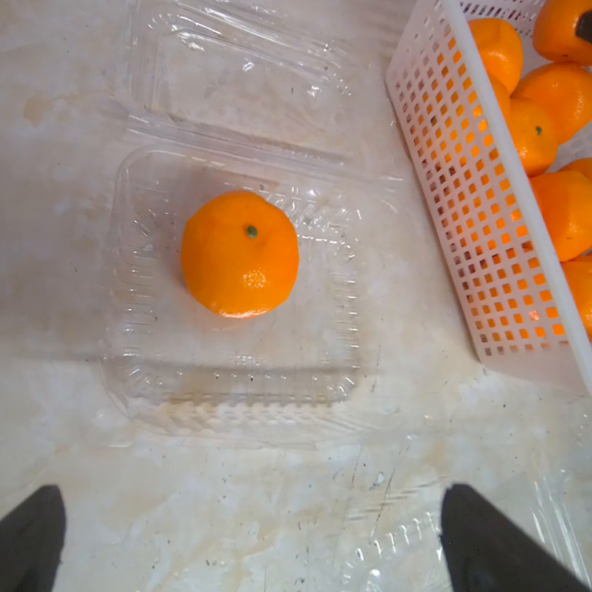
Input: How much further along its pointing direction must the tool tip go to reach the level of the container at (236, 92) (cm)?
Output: roughly 28.2 cm
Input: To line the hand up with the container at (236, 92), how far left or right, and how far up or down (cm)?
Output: 1.2 cm to the left, then 7.7 cm up
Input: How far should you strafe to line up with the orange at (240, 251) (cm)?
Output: 0.6 cm to the left
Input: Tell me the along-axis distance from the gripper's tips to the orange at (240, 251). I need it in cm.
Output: roughly 14.1 cm
